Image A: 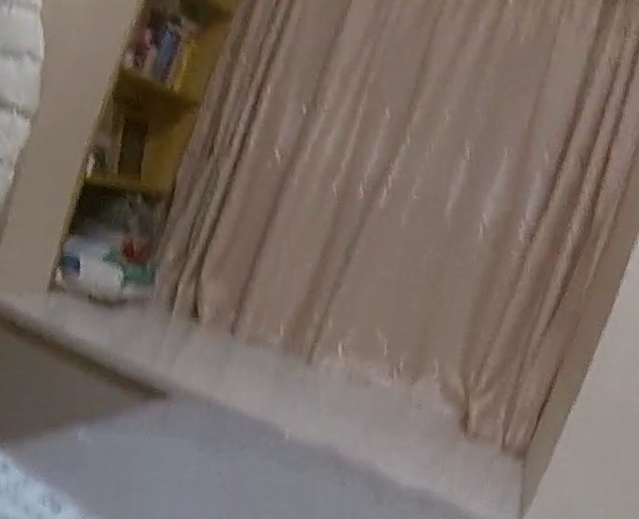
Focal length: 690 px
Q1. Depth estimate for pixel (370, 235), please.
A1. Looks like 216 cm.

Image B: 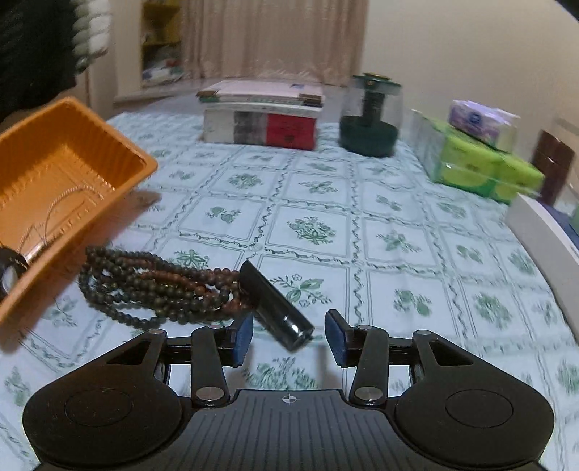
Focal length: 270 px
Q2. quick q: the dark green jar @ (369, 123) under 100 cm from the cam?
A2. Yes

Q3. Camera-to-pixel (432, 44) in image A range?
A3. Estimated at 215 cm.

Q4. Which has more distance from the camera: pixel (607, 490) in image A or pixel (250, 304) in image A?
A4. Pixel (250, 304) in image A.

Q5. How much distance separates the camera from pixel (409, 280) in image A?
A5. Somewhere near 212 cm.

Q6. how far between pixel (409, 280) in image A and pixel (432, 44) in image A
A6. Around 76 cm, point to point.

